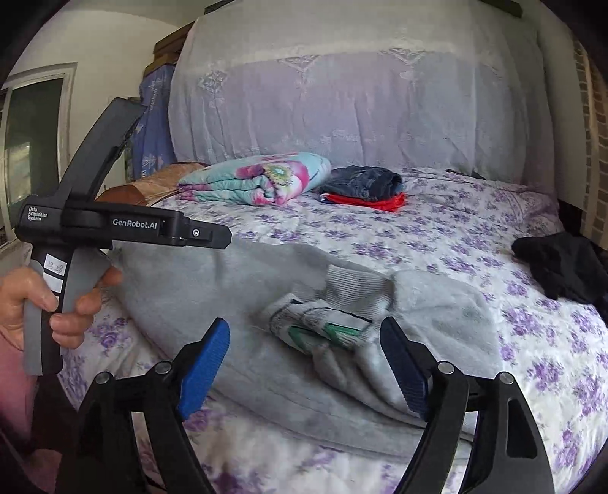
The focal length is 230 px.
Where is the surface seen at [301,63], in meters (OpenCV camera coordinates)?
(-0.015, -0.840, 0.742)

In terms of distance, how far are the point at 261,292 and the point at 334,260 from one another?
101mm

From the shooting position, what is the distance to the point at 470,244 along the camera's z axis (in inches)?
16.85

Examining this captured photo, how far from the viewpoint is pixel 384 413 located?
0.410 feet

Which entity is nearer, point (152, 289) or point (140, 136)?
point (152, 289)

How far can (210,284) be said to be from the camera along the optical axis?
0.272 meters

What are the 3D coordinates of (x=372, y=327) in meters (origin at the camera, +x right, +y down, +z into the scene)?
(0.047, 0.048, 0.156)

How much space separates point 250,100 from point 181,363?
112.3 cm

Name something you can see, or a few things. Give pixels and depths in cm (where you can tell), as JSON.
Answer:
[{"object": "lace-covered headboard", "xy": [361, 103]}, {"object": "label", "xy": [326, 329], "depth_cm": 16.2}, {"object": "pants", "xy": [437, 315], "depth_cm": 18.4}]

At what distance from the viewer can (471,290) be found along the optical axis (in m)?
0.200

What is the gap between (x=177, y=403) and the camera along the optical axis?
0.057 m

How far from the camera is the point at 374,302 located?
0.594 ft

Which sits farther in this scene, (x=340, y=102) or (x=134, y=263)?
(x=340, y=102)

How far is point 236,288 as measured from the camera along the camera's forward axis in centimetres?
26.6

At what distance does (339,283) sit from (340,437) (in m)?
0.126

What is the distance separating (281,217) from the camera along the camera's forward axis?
0.531 m

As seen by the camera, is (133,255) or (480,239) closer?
(133,255)

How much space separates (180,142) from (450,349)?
1408 mm
